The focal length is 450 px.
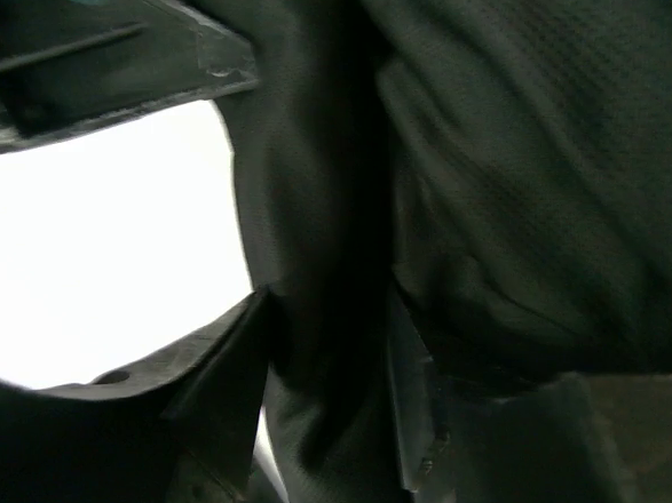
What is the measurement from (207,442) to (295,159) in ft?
0.243

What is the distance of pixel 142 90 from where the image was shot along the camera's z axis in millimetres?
138

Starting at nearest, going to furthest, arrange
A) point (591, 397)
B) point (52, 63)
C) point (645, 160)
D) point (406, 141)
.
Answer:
point (591, 397) → point (645, 160) → point (406, 141) → point (52, 63)

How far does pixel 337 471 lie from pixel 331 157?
9.5 centimetres

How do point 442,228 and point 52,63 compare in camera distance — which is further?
point 52,63

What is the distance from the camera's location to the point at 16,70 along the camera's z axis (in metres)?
0.136

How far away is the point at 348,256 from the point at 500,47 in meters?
0.071

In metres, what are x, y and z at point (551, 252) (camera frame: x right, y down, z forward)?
(0.044, 0.000, 0.090)

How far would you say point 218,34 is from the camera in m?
0.127

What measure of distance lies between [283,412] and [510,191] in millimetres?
99

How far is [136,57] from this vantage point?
0.438 ft

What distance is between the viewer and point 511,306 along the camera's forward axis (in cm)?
10.1

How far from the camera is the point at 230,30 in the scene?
126 mm

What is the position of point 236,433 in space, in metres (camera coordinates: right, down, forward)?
(-0.023, 0.041, 0.103)

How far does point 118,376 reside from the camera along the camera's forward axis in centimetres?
7.7

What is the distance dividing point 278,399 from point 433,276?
0.219 ft

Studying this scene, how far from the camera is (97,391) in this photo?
6.2 cm

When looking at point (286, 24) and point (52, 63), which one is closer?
point (286, 24)

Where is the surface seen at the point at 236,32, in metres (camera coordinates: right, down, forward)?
(-0.028, -0.062, 0.127)

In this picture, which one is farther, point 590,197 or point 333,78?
point 333,78

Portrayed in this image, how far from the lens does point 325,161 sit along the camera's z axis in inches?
4.89

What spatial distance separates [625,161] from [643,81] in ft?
0.042

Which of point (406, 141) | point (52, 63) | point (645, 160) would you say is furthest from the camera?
point (52, 63)
